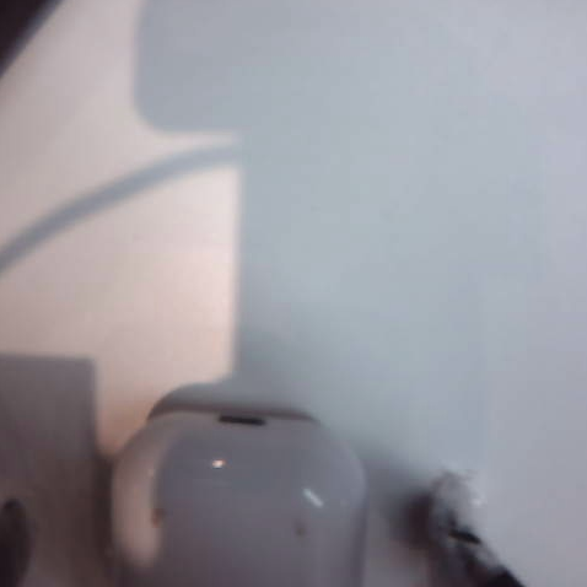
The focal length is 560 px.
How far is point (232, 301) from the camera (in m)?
0.101
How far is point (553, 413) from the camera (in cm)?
9.7
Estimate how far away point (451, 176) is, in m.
0.092
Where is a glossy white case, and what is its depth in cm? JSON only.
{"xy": [229, 500], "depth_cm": 8.7}
